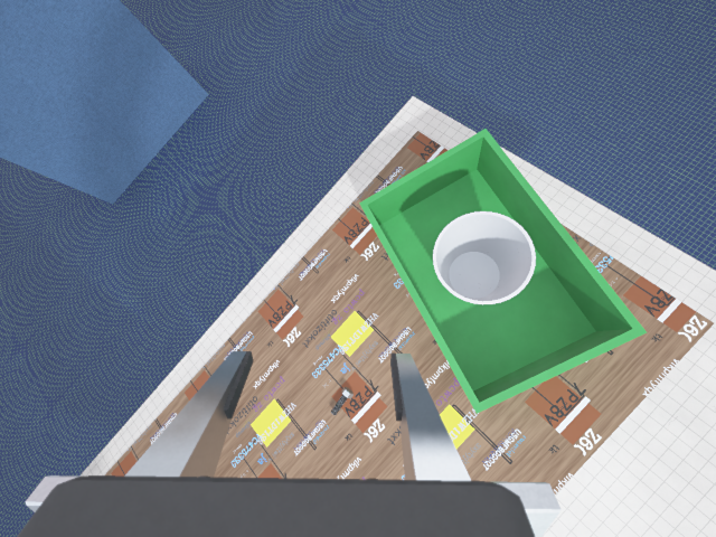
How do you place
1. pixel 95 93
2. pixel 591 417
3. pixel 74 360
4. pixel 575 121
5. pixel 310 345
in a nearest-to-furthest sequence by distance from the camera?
pixel 591 417 < pixel 310 345 < pixel 575 121 < pixel 95 93 < pixel 74 360

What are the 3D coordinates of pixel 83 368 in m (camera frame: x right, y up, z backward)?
(-1.307, -0.476, -1.506)

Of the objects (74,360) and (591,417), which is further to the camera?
(74,360)

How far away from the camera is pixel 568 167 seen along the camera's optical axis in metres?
1.148

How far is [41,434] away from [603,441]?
2169 millimetres

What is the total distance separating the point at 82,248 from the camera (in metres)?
1.682

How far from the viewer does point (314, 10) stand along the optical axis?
163.3cm

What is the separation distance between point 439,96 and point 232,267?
116.5 centimetres

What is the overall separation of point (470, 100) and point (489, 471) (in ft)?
4.487

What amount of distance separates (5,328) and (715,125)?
3.254 metres

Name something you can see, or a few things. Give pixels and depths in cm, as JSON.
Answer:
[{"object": "cup", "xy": [483, 257], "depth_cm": 37.3}, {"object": "bin", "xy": [516, 328], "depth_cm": 35.2}, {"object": "bolt", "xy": [341, 401], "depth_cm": 37.7}]

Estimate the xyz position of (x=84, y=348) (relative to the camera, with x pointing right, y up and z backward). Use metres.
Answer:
(-1.323, -0.387, -1.531)

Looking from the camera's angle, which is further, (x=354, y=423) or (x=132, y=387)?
(x=132, y=387)

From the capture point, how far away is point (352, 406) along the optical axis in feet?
1.250

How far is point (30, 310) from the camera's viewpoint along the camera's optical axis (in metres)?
1.679

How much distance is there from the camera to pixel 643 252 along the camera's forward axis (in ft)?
1.121

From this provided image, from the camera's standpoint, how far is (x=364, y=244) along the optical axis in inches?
16.65

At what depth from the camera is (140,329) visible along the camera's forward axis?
4.828 feet
